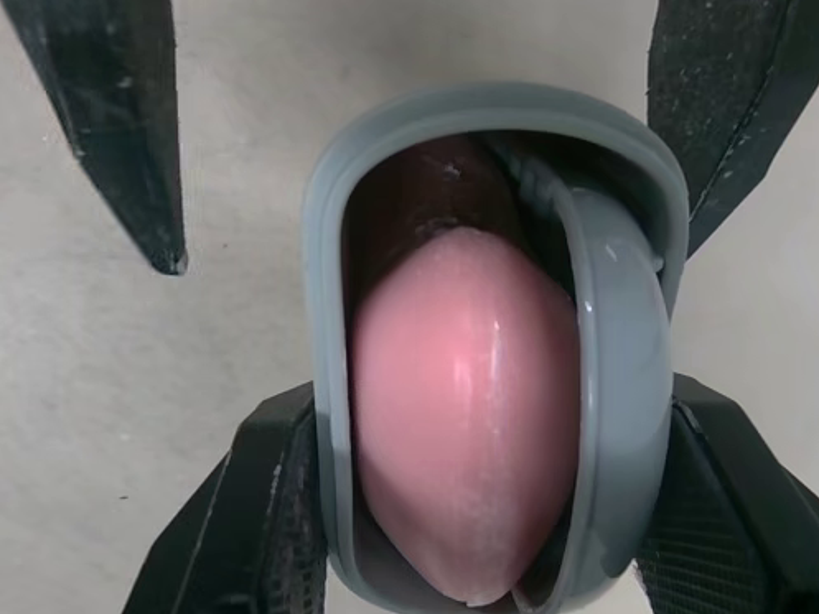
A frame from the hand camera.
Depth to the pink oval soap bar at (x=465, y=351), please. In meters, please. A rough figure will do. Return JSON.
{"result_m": 0.06}

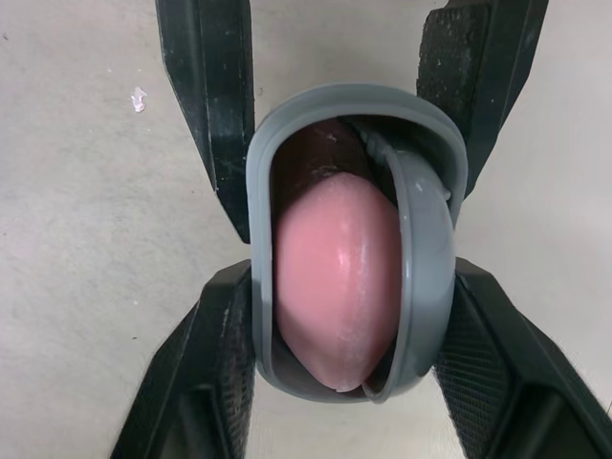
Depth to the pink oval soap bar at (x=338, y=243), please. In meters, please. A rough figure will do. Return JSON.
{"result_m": 0.06}

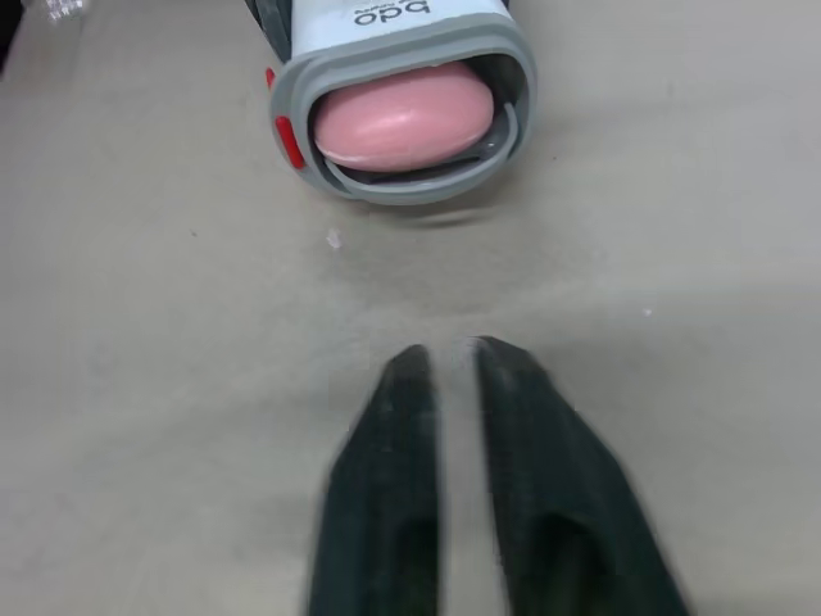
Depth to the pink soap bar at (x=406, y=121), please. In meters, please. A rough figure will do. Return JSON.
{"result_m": 0.12}

